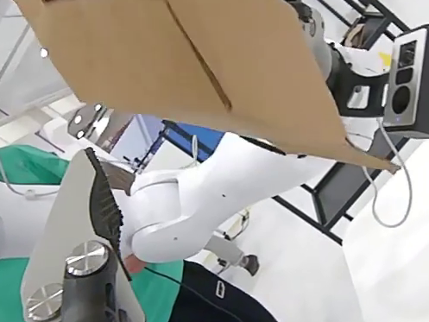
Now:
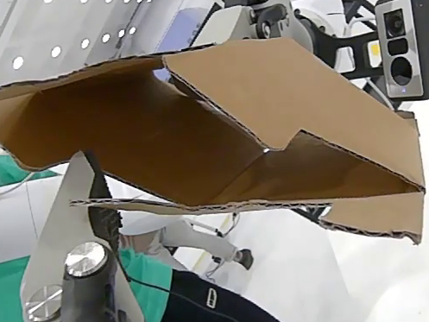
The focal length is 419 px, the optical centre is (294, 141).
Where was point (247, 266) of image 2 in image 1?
[252, 272]
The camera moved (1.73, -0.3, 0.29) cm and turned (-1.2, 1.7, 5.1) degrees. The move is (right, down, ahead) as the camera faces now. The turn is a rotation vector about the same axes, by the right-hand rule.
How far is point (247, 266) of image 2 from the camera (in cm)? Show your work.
Same point in image 1: (252, 272)
Lens distortion: small
Without the rotation = (252, 272) rotated by (1.2, -1.7, -5.1) degrees = (251, 267)
Shift in x = 251 - 247 = 4 px, too small to triangulate
Depth by eye ≈ 287.9 cm
